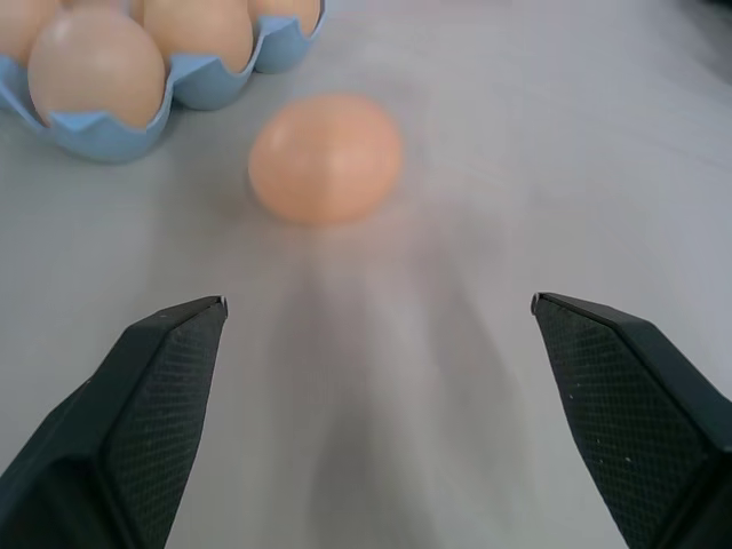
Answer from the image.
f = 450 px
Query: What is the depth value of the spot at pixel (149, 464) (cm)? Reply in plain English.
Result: Judging by eye, the spot at pixel (149, 464) is 6.5 cm from the camera.
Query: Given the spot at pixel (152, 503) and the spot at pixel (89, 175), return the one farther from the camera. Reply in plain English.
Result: Between the spot at pixel (152, 503) and the spot at pixel (89, 175), the object deeper in the scene is the spot at pixel (89, 175).
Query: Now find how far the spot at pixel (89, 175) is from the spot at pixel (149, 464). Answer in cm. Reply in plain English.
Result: From the spot at pixel (149, 464) to the spot at pixel (89, 175) it is 15.4 cm.
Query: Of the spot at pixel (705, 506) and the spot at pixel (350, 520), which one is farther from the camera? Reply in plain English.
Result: In terms of distance to the camera, between the spot at pixel (350, 520) and the spot at pixel (705, 506) the larger belongs to the spot at pixel (350, 520).
